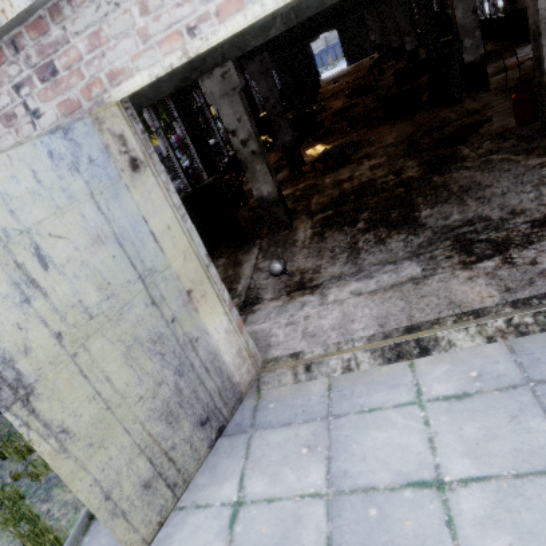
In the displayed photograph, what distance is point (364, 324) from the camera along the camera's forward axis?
20.2 ft

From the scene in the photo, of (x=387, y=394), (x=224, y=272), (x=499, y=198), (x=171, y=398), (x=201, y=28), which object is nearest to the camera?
(x=201, y=28)

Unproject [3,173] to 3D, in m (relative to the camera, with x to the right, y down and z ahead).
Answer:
(-2.24, -0.82, 3.39)

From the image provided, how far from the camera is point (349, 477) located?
4.16 m

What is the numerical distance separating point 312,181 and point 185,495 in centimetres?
1101

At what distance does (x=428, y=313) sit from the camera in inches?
230

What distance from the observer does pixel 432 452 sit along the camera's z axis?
410 centimetres

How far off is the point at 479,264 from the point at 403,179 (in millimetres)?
4760

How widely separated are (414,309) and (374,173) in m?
6.87

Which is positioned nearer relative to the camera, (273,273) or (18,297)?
(18,297)

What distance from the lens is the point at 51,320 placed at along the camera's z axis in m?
3.55

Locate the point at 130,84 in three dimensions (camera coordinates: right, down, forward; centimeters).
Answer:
(-149, -193, 447)

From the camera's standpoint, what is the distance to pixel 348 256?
27.1 ft

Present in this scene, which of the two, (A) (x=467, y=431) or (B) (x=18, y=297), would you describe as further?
(A) (x=467, y=431)

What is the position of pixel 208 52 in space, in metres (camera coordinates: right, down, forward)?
(-1.41, -4.56, 9.28)

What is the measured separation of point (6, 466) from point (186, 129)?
12241 mm

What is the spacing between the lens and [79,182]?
3.98 meters

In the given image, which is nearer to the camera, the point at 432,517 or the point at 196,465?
the point at 432,517

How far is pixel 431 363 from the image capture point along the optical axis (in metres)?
5.16

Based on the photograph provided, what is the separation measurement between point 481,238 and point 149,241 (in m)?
5.09

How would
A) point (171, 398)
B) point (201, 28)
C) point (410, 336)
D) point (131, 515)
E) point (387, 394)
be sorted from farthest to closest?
1. point (410, 336)
2. point (387, 394)
3. point (171, 398)
4. point (201, 28)
5. point (131, 515)

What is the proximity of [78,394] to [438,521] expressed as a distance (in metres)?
3.26

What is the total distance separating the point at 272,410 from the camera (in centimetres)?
542
